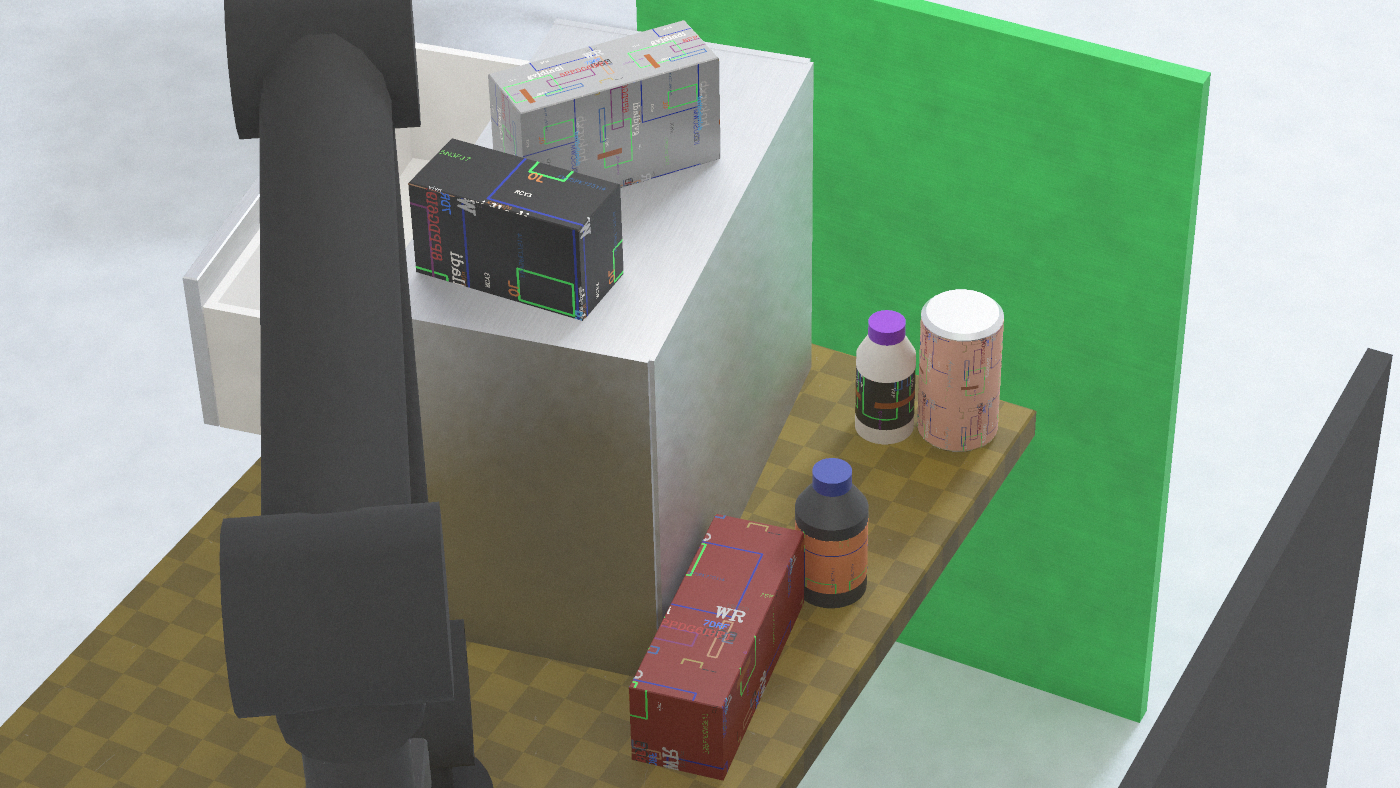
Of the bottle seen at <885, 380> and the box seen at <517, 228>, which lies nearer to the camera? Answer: The box is closer to the camera.
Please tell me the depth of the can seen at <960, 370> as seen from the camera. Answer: 2.51 metres from the camera.
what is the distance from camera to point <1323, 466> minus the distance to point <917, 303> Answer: That's about -0.74 metres.
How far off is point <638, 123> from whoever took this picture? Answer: Estimated at 2.31 metres.
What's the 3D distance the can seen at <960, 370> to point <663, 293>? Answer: It's about 0.36 metres.
